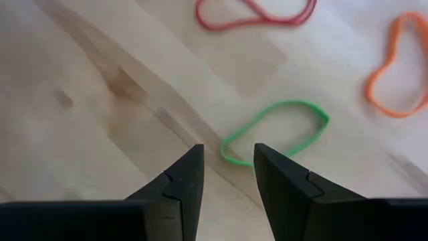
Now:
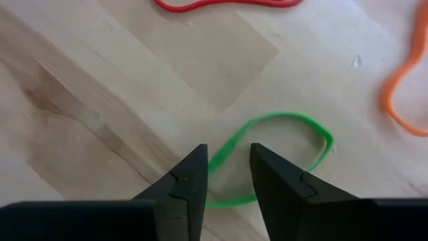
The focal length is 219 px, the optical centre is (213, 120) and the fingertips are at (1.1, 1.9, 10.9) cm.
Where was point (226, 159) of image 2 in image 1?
[246, 133]
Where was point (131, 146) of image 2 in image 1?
[181, 123]
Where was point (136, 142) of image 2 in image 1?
[184, 121]
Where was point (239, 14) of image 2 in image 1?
[259, 31]
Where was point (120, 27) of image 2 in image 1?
[175, 39]
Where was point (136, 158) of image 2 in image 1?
[184, 132]
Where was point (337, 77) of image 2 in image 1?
[332, 75]
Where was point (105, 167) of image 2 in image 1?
[161, 139]
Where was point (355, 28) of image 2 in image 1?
[345, 41]
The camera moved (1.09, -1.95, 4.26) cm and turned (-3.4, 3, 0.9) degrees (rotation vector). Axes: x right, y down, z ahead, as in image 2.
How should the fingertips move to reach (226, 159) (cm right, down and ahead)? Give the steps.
Same point in image 1: (246, 133)
Lens distortion: small
With the camera's turn undone = (246, 133) rotated by (3.4, -3, -0.9) degrees = (234, 120)
Disparity in y = 120 − 159 = -39 px
Pixels from centre = 120 − 120 = 0 px
Depth = (focal length × move down − pixels from centre × move ahead) ÷ disparity = (219 × (-1.95) − 0 × 4.26) ÷ (-39) = (-427.05 − 0) ÷ (-39) = -427.05 ÷ (-39) = 11.0 cm
Right of the camera = (x − centre x) × depth ÷ focal length = (226 − 213) × 11.0 ÷ 219 = 0.7 cm
Down from the camera = (y − centre y) × depth ÷ focal length = (159 − 120) × 11.0 ÷ 219 = 2.0 cm
Offset = (right, down, depth) − fingertips = (0.7, 2.0, 11.0) − (1.1, 1.9, 10.9) = (-0.4, 0.1, 0.1) cm
Between the fingers? yes
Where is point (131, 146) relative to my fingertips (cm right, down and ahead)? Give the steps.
Same point in image 1: (181, 123)
Lens distortion: small
With the camera's turn undone = (181, 123) rotated by (3.4, -3, -0.9) degrees = (169, 111)
Disparity in x = 169 − 131 = 38 px
Pixels from centre = 169 − 213 = -44 px
Depth = (focal length × move right − pixels from centre × move ahead) ÷ disparity = (219 × 1.09 − (-44) × 4.26) ÷ 38 = (238.71 − (-187.44)) ÷ 38 = 426.15 ÷ 38 = 11.2 cm
Right of the camera = (x − centre x) × depth ÷ focal length = (131 − 213) × 11.2 ÷ 219 = -4.2 cm
Down from the camera = (y − centre y) × depth ÷ focal length = (146 − 120) × 11.2 ÷ 219 = 1.3 cm
Offset = (right, down, depth) − fingertips = (-4.2, 1.3, 11.2) − (1.1, 1.9, 10.9) = (-5.3, -0.6, 0.3) cm
Between the fingers? no
